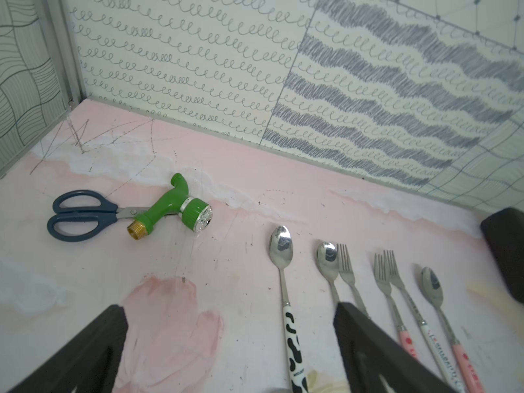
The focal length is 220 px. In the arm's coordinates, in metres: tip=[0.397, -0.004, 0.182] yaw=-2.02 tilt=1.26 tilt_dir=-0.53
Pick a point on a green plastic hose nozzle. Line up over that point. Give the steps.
Green plastic hose nozzle: pixel (173, 211)
Spot straight below the gripper: (188, 377)
Gap right in the picture: about -0.044 m
Gap up in the picture: about 0.165 m
Picture right, in the arm's axes = (cos(yaw), sin(yaw)) = (cos(-2.02), sin(-2.02)) = (-0.434, -0.901)
Picture up, in the arm's axes = (-sin(yaw), cos(yaw)) = (0.901, -0.434)
Move = gap right * picture right + gap up * picture up = -0.044 * (-0.434, -0.901) + 0.165 * (0.901, -0.434) = (0.168, -0.032) m
New position = tip + move = (0.397, -0.004) + (0.168, -0.032) = (0.565, -0.036) m
Distance to move = sqrt(0.168^2 + (-0.032)^2) = 0.171 m
Already lined up (within 0.02 m)? 0.171 >= 0.02, so no
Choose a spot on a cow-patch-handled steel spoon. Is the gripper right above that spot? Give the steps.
Cow-patch-handled steel spoon: pixel (285, 282)
Spot straight below the gripper: (188, 377)
Gap right in the picture: about 0.116 m
Gap up in the picture: about 0.096 m
Picture right, in the arm's axes = (cos(yaw), sin(yaw)) = (cos(-2.02), sin(-2.02)) = (-0.434, -0.901)
Picture up, in the arm's axes = (-sin(yaw), cos(yaw)) = (0.901, -0.434)
Move = gap right * picture right + gap up * picture up = 0.116 * (-0.434, -0.901) + 0.096 * (0.901, -0.434) = (0.036, -0.146) m
New position = tip + move = (0.397, -0.004) + (0.036, -0.146) = (0.433, -0.150) m
Distance to move = sqrt(0.036^2 + (-0.146)^2) = 0.150 m
Lined up (within 0.02 m)? 0.150 >= 0.02, so no
